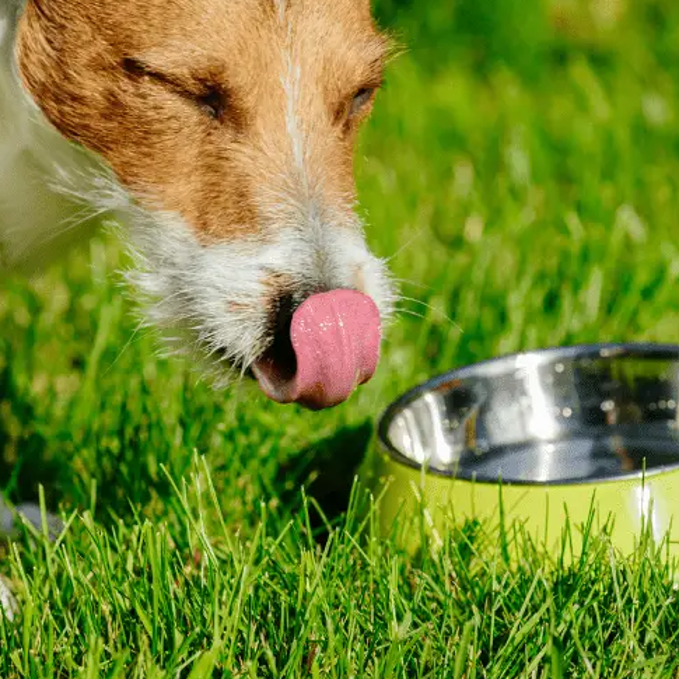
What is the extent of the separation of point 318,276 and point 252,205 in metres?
0.16

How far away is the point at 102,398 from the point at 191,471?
48cm

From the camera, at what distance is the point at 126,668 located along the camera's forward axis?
260 centimetres

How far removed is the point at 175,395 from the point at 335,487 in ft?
1.49

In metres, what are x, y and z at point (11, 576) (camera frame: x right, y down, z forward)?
(-0.62, 0.45, 2.99)

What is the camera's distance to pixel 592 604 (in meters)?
2.64

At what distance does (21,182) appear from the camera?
2833 mm

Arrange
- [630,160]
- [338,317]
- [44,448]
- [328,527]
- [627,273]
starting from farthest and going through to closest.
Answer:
[630,160], [627,273], [44,448], [328,527], [338,317]

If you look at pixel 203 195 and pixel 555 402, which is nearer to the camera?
pixel 203 195

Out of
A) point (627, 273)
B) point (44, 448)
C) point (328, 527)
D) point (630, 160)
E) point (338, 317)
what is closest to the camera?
point (338, 317)

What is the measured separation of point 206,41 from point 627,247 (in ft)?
7.27

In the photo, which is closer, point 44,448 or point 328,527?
point 328,527

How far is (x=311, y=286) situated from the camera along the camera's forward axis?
99.1 inches

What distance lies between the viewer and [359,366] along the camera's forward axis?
2533 mm

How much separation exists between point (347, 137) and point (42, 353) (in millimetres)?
1612

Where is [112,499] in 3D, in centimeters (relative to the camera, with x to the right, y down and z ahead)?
(-49, 34, 336)

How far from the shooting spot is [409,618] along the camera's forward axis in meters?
2.61

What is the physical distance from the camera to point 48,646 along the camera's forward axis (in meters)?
2.57

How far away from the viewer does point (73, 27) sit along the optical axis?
2.63m

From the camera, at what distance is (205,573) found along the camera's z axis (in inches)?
107

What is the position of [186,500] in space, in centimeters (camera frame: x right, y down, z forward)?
(-29, 30, 298)

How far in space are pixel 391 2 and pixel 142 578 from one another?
12.6 ft
